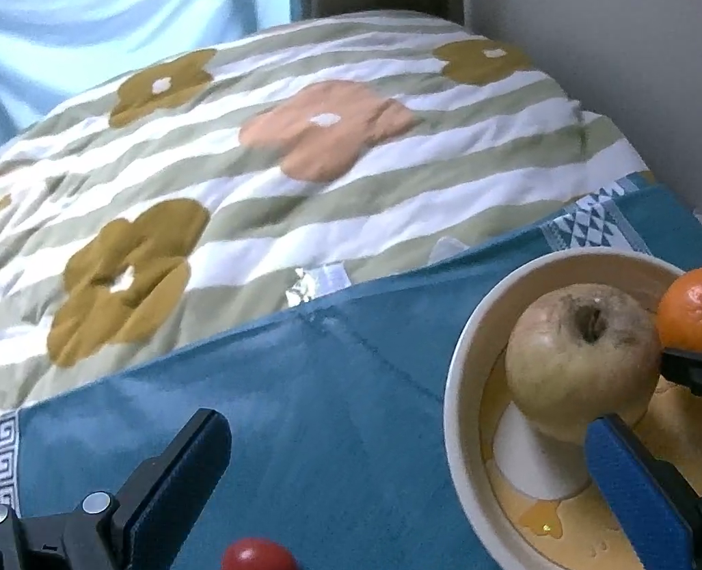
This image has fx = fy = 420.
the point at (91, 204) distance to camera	63.5 cm.
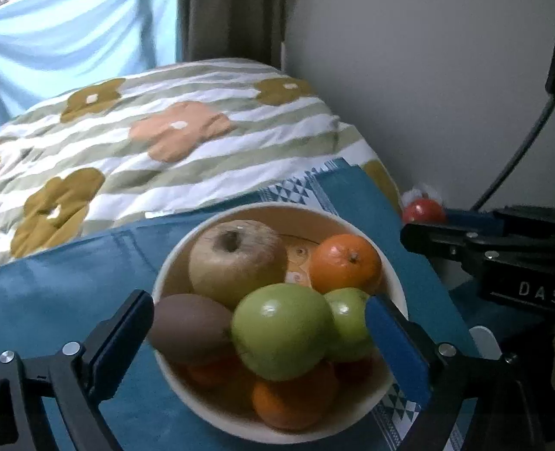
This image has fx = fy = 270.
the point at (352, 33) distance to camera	75.1 cm.
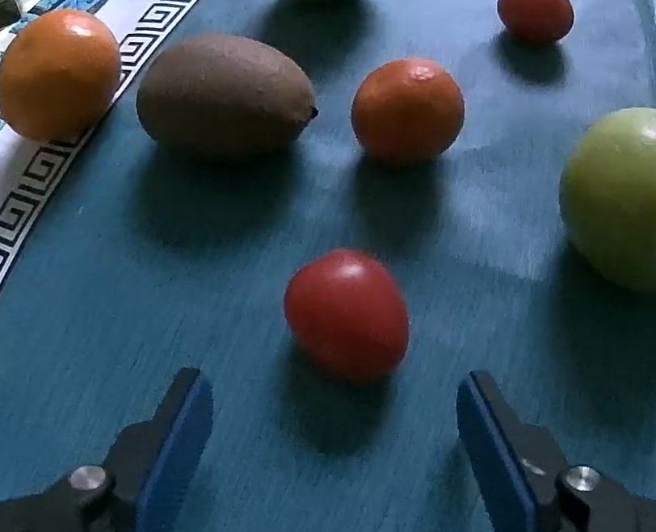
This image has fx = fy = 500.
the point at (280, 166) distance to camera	16.9 cm.
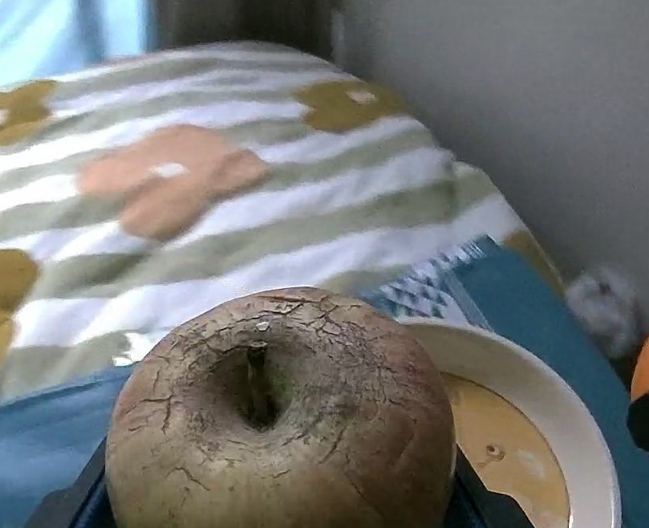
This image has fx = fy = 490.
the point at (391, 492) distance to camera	6.9 cm.
